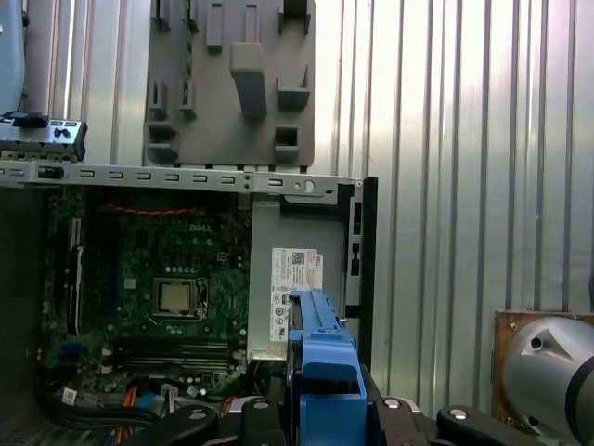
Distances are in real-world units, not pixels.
How far are pixel (531,31) and pixel (170,186) from each other? Answer: 52.1 cm.
Out of pixel (573,286) and pixel (170,186), which is closer in? Answer: Pixel (170,186).
Q: distance between pixel (351,382) and pixel (573,286)? Answer: 51.5 cm.
Give me the range from the camera to pixel (206,297). Answer: 43.7 cm.
Quick one: depth of pixel (531,31)? Answer: 49.3 cm.
Is pixel (351,382) less than 30 cm from the camera? Answer: Yes.
Judging from the image, how far is pixel (534,422) from pixel (206,297)? Answer: 42.3 cm.
